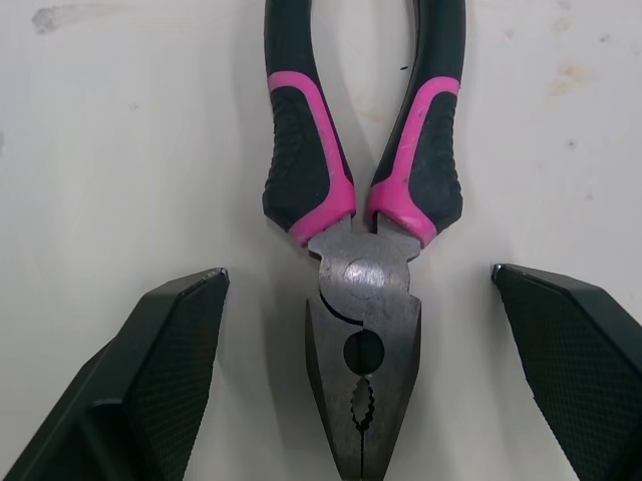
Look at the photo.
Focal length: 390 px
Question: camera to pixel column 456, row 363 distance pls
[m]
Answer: Approx. 0.107 m

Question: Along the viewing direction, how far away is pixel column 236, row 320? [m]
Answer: Approx. 0.110 m

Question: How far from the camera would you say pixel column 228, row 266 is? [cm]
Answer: Approx. 11.4 cm

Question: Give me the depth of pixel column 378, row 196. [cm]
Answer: Approx. 9.7 cm

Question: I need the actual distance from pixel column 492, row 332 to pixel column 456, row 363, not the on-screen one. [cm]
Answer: Approx. 1.3 cm

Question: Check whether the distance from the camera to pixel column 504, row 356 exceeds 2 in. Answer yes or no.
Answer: Yes

